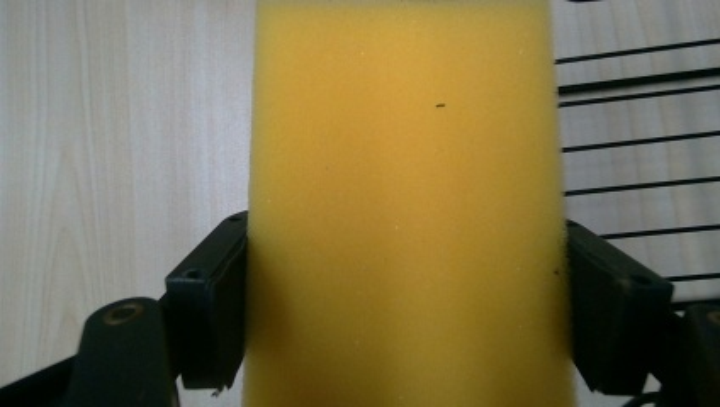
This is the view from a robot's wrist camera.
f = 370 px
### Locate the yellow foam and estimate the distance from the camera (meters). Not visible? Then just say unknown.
(403, 211), 0.067 m

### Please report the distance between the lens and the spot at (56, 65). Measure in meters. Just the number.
0.204

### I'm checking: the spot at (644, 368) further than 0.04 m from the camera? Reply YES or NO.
YES

